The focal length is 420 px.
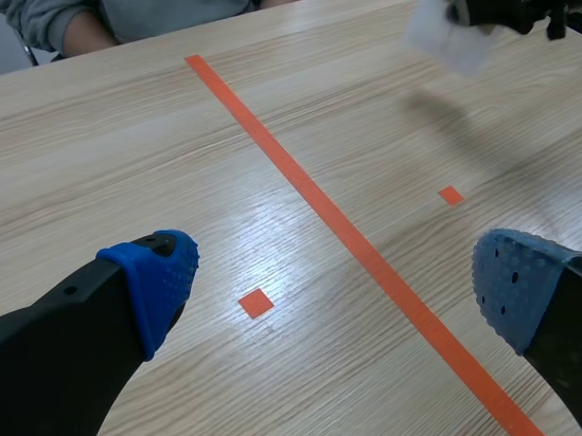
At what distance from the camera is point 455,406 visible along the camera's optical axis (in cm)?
28.0

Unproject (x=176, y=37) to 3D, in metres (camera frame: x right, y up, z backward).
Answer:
(-0.147, 0.233, -0.545)

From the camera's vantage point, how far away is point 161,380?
0.926 feet

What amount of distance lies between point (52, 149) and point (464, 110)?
44.7 cm

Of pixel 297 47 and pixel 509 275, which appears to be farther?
pixel 297 47

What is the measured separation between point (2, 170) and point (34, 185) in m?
0.039

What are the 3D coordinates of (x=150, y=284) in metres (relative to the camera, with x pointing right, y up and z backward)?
(-0.033, -0.015, -0.097)

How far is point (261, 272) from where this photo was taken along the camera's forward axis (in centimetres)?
33.9

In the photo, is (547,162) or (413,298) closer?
(413,298)

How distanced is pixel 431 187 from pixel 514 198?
0.083 meters

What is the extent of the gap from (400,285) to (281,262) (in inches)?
3.90

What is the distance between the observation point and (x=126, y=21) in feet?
2.114

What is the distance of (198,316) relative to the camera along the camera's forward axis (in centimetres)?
31.2

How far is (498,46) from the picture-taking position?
0.583 metres

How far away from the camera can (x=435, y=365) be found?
11.69 inches

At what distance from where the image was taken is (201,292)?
32.5cm

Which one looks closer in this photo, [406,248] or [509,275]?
[509,275]

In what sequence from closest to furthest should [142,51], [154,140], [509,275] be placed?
[509,275] → [154,140] → [142,51]

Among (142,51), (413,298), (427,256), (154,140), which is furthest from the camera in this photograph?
(142,51)

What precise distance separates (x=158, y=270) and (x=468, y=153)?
0.414 meters

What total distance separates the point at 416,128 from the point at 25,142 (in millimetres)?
402

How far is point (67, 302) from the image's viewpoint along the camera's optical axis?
76 millimetres

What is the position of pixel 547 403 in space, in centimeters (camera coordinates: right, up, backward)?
(18.2, -13.2, -28.3)
